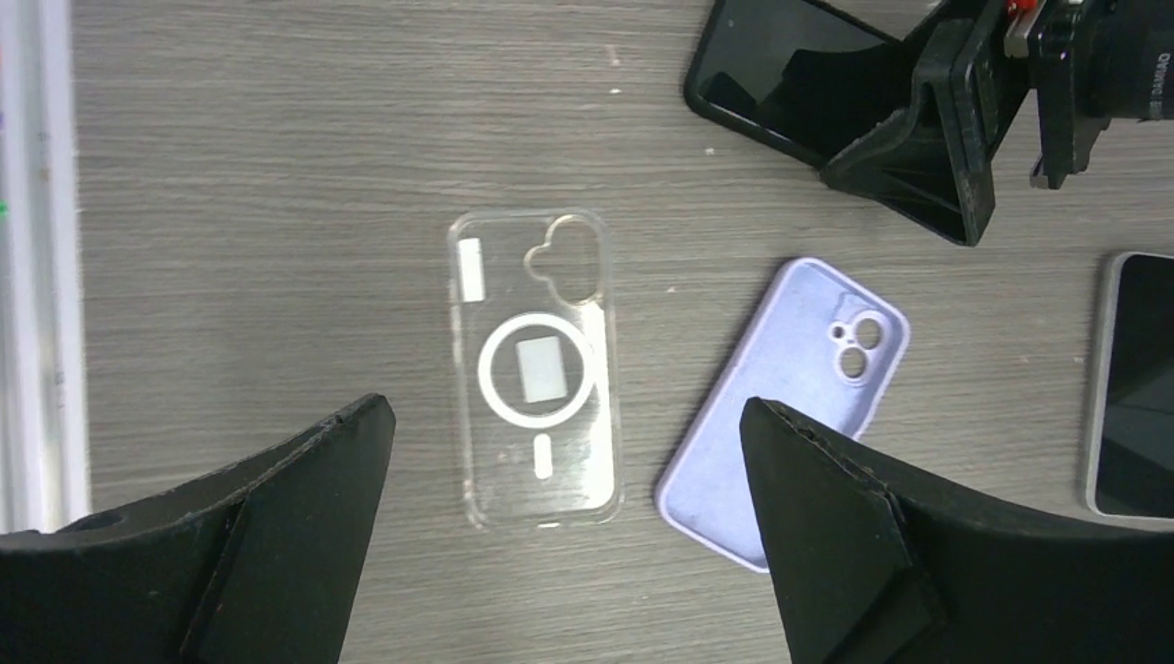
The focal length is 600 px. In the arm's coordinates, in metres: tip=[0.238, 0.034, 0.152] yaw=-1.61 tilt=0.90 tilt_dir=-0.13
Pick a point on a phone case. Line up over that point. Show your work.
Phone case: pixel (532, 332)
Going straight down, the gripper lands at: (543, 378)
Error right in the picture ≈ -0.006 m
Error up in the picture ≈ 0.022 m
Picture right, in the arm's axes = (cos(yaw), sin(yaw)) = (cos(-1.61), sin(-1.61)) = (-0.039, -0.999)
Picture up, in the arm's axes = (-sin(yaw), cos(yaw)) = (0.999, -0.039)
Move = error right × picture right + error up × picture up = -0.006 × (-0.039, -0.999) + 0.022 × (0.999, -0.039) = (0.022, 0.005) m
Goal = tip + move = (0.238, 0.034) + (0.022, 0.005) = (0.260, 0.039) m
Length of the move = √(0.022² + 0.005²) = 0.023 m
Already lined up (within 0.02 m)? 0.023 ≥ 0.02, so no
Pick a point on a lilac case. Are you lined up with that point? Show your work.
Lilac case: pixel (821, 318)
Going straight down, the gripper lands at: (543, 378)
Error right in the picture ≈ 0.143 m
Error up in the picture ≈ 0.030 m
Picture right, in the arm's axes = (cos(yaw), sin(yaw)) = (cos(-1.61), sin(-1.61)) = (-0.039, -0.999)
Picture up, in the arm's axes = (-sin(yaw), cos(yaw)) = (0.999, -0.039)
Move = error right × picture right + error up × picture up = 0.143 × (-0.039, -0.999) + 0.030 × (0.999, -0.039) = (0.024, -0.144) m
Goal = tip + move = (0.238, 0.034) + (0.024, -0.144) = (0.262, -0.110) m
Length of the move = √(0.024² + (-0.144)²) = 0.146 m
Lined up (within 0.02 m)? 0.146 ≥ 0.02, so no
